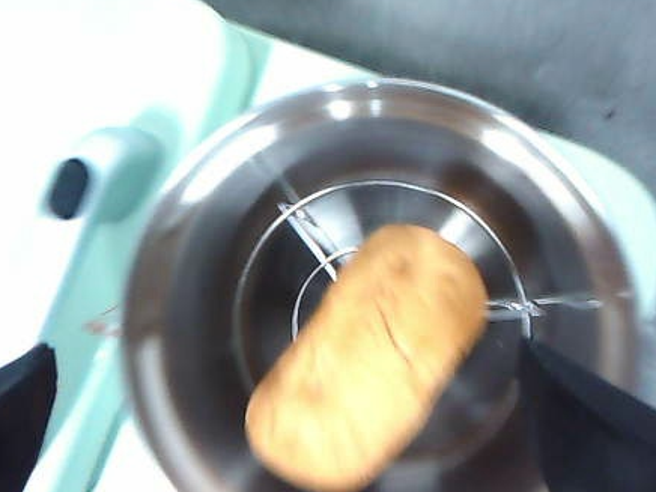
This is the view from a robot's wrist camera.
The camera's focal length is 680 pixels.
| Euclidean the spot at column 363, row 15–the spot at column 294, row 434 (inches) | 8.8 |
| the spot at column 68, row 203 observed depth (inches) | 8.9 |
| the spot at column 294, row 434 compared to the spot at column 54, row 489, nearer | spot at column 294, row 434 |
| the spot at column 619, row 378 observed depth (inches) | 7.5 |
| the spot at column 148, row 83 depth (from camera) (inches) | 10.3 |
| the spot at column 363, row 15 distance from viewpoint (inches) | 13.5 |
| depth to the spot at column 106, row 474 (inches) | 11.8 |
